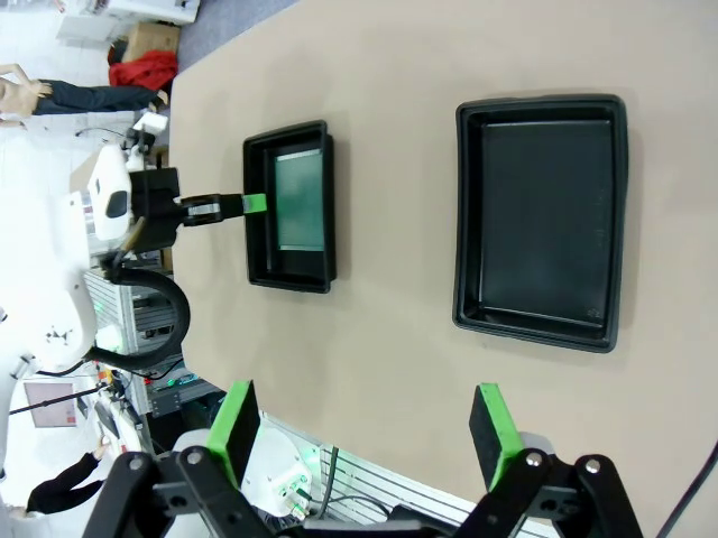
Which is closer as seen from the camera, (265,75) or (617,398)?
(617,398)

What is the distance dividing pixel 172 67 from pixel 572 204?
2.884 meters

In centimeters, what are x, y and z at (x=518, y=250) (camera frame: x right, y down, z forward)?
(13.6, -2.5, 32.2)

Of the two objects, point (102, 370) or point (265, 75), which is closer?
point (265, 75)

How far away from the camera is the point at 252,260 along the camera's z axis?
512 millimetres

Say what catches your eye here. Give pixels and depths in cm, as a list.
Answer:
- green perforated BCB (303, 202): 47.7 cm

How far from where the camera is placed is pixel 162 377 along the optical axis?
72.88 inches

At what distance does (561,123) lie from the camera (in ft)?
0.920

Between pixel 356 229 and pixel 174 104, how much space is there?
0.520 metres

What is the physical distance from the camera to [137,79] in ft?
7.365

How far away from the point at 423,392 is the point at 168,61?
284.8 cm

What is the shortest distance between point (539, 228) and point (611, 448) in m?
0.208

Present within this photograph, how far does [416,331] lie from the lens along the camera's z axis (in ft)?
1.315

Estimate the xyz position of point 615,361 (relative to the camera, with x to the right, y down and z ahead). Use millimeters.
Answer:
(211, 67, 278)

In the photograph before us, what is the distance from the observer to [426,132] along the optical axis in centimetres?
36.2

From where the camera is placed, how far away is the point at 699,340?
0.751 feet

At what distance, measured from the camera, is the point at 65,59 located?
2190mm

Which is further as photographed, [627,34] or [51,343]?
[51,343]
